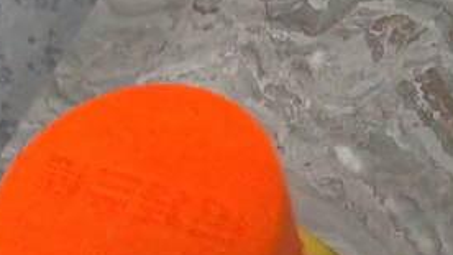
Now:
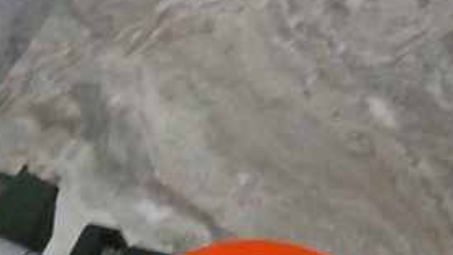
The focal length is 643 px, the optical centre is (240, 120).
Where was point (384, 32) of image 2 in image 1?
[345, 86]
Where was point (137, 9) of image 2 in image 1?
[118, 84]
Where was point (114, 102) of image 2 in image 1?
hidden
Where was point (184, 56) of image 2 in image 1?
hidden
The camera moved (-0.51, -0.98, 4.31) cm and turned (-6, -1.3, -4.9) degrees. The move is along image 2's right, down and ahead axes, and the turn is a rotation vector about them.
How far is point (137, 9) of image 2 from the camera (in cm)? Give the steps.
In image 1: (118, 84)
Lens distortion: small
With the camera's turn undone = (118, 84) rotated by (6, 1.3, 4.9) degrees = (138, 6)
Disparity in y = 6 - 9 = -3 px, too small to triangulate
Estimated depth ≈ 65.6 cm
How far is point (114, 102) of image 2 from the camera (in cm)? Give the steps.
In image 1: hidden, so can't triangulate
Estimated depth ≈ 60.1 cm
